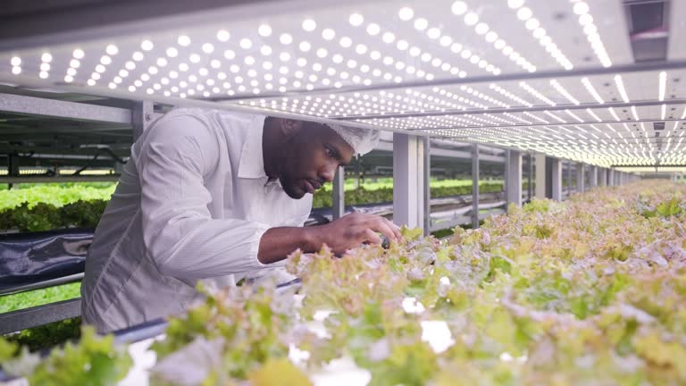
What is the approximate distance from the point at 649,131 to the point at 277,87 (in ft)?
10.4

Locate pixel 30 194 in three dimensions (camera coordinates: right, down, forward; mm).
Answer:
(-2870, 12, 4934)

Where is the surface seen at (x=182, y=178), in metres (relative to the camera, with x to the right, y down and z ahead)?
(-0.61, -0.06, 2.04)

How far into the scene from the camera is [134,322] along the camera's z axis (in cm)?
236

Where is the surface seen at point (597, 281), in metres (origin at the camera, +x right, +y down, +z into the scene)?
(0.69, 0.24, 1.45)

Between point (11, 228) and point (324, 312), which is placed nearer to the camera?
point (324, 312)

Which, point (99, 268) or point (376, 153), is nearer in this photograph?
point (99, 268)

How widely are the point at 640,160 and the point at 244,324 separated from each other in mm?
10720

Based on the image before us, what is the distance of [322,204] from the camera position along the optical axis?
6.25 meters

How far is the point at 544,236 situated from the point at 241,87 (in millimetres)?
1588

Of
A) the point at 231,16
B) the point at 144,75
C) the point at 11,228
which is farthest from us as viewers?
the point at 11,228

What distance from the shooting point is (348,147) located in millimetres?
2553

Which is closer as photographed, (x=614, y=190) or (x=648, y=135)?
(x=648, y=135)

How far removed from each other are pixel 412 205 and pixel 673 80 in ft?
8.53

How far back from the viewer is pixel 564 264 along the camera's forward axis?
169cm

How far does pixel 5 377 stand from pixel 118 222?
1.55 meters

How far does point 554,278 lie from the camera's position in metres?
1.49

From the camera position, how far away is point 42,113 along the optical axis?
2.61 meters

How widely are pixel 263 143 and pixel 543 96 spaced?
1.31m

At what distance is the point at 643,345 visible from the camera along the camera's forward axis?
90 cm

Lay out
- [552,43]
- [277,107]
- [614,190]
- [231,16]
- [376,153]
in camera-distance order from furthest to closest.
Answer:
[614,190]
[376,153]
[277,107]
[552,43]
[231,16]

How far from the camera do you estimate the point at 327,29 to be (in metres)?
1.13

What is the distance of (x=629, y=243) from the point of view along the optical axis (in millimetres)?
2027
